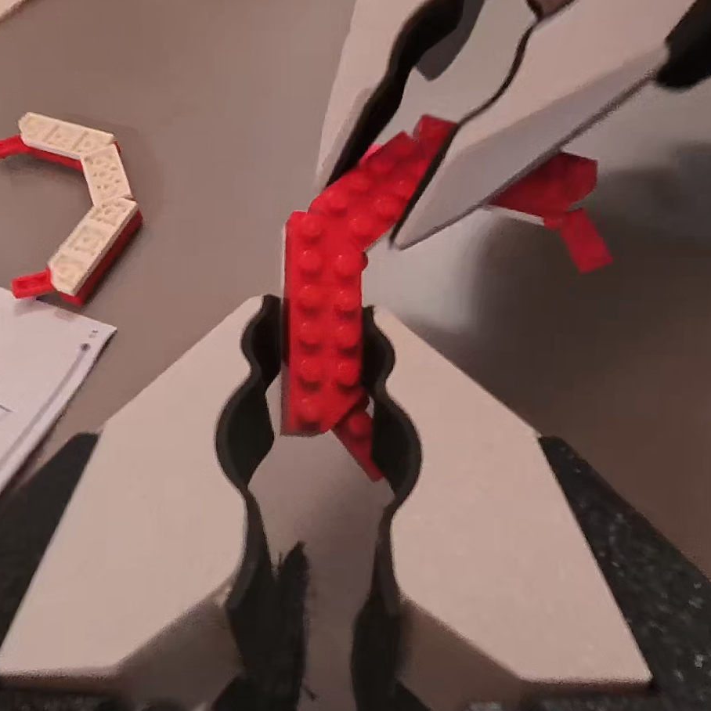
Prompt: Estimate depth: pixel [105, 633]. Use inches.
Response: 2.5

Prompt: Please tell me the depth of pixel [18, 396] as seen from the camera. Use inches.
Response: 8.7

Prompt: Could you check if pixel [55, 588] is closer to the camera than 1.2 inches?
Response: nope

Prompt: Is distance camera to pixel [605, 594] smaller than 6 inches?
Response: yep

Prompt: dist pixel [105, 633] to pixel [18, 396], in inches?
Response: 7.3

